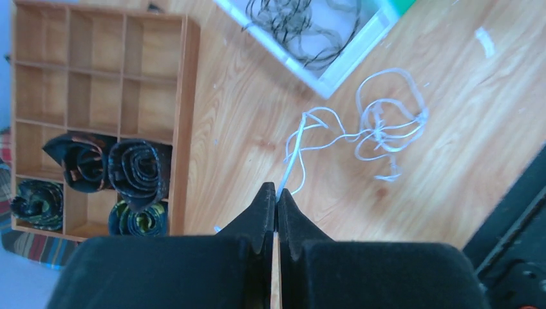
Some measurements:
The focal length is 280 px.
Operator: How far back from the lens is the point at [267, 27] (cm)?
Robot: That's 35.8 cm.
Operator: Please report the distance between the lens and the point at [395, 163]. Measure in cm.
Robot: Estimated at 35.1 cm.
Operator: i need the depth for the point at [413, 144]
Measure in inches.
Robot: Roughly 13.5 in from the viewpoint.
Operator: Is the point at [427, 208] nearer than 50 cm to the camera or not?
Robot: yes
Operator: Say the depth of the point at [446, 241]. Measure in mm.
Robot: Roughly 343 mm from the viewpoint.
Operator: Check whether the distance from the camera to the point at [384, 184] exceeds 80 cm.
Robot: no
